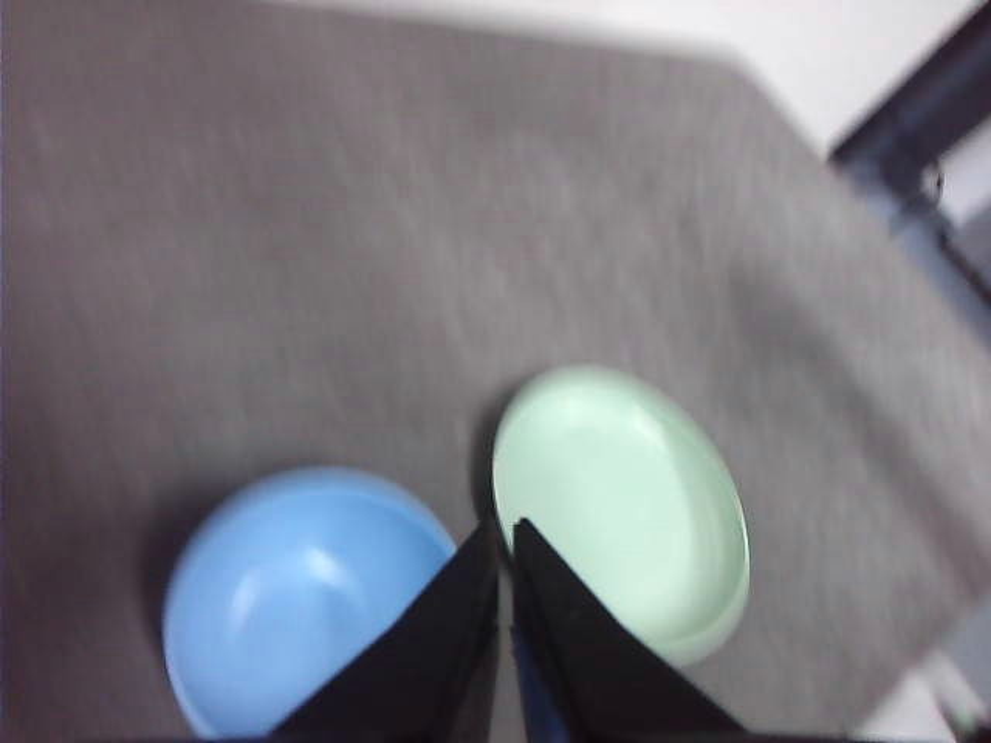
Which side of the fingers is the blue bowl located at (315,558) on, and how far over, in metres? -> left: 0.102
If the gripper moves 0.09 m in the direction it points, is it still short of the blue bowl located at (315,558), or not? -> yes
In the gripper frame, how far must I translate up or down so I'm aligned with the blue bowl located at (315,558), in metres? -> down: 0.152
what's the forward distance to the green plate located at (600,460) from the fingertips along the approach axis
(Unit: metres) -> 0.348
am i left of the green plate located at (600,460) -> yes
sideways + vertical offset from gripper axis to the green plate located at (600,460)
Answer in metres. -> right: 0.066 and down: 0.166
